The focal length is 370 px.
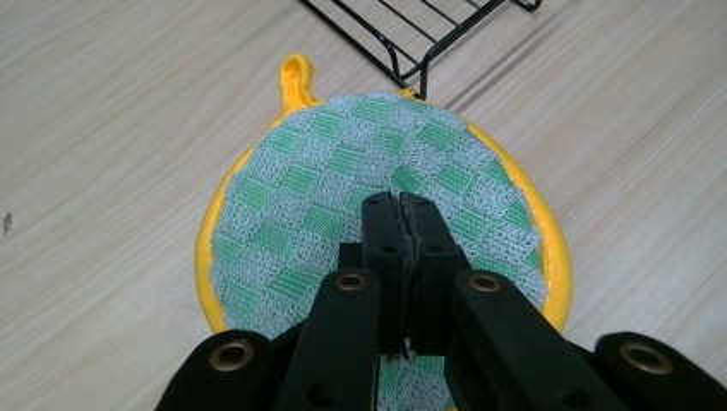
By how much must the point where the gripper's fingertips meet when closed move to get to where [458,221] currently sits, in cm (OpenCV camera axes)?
(2.3, -0.2, 1.5)

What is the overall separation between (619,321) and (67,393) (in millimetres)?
297

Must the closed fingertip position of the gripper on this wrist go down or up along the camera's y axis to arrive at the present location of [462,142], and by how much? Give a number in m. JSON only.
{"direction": "up", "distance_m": 0.032}

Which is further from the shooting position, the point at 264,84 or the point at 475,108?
the point at 264,84

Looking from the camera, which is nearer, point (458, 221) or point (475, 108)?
point (458, 221)

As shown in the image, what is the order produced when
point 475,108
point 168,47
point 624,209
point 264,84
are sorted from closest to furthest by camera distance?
point 624,209 < point 475,108 < point 264,84 < point 168,47

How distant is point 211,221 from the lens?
5.94 inches

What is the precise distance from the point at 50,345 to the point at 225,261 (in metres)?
0.165

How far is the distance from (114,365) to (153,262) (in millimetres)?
59

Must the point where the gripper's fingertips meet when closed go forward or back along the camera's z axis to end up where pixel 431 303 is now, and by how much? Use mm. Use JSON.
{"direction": "back", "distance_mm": 33}

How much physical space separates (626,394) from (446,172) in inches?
3.80

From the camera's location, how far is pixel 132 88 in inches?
10.78

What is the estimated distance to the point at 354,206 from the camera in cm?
13.8

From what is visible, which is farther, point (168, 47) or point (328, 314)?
point (168, 47)

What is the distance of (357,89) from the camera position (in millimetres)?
250

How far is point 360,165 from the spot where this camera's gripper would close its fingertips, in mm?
42

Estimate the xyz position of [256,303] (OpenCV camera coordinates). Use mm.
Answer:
(-36, 33, 124)

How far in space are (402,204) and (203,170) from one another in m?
0.174

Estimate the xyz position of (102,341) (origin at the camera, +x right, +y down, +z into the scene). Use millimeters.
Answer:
(-150, 78, 212)

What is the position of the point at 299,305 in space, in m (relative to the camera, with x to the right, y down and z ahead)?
(-0.021, 0.032, 0.119)

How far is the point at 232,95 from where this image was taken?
0.856 feet

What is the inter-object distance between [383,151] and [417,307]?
3.18 inches

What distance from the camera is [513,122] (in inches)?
9.02

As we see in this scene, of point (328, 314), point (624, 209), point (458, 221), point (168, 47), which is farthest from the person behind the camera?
point (168, 47)

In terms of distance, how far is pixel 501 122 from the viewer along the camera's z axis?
230 mm

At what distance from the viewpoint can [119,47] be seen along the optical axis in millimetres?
290

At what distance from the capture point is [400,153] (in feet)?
0.487
